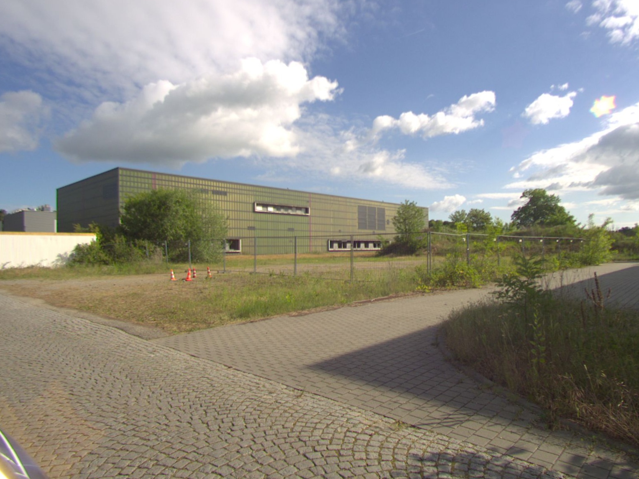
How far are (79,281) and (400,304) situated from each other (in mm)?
18560

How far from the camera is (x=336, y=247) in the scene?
72.1m

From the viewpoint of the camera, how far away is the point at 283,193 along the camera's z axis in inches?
2508

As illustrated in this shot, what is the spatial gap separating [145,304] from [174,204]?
2576 cm

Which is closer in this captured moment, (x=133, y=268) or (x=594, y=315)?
(x=594, y=315)

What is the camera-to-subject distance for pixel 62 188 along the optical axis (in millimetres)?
60747

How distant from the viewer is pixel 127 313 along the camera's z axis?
10.4 meters

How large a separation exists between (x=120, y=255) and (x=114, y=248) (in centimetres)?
61

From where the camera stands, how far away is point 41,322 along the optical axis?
8.84m

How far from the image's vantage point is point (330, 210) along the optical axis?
7093cm

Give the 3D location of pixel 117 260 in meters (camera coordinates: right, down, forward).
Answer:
(-14.80, 1.51, 31.39)

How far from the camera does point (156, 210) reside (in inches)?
1411

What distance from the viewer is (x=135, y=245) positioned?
34.5m

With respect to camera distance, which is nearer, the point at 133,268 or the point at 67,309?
the point at 67,309

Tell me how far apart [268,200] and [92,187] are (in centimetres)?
2213

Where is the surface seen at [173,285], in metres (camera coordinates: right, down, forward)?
(-5.95, 1.84, 17.43)

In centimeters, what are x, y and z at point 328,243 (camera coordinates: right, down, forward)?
(153, 65, 7021)

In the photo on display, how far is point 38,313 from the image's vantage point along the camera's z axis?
10.2 meters

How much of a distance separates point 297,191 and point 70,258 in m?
38.6

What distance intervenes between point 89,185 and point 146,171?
9.78 meters

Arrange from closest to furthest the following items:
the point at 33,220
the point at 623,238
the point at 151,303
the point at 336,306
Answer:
the point at 336,306
the point at 151,303
the point at 623,238
the point at 33,220

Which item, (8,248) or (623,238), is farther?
(623,238)

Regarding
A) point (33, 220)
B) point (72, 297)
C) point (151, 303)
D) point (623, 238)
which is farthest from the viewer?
point (33, 220)
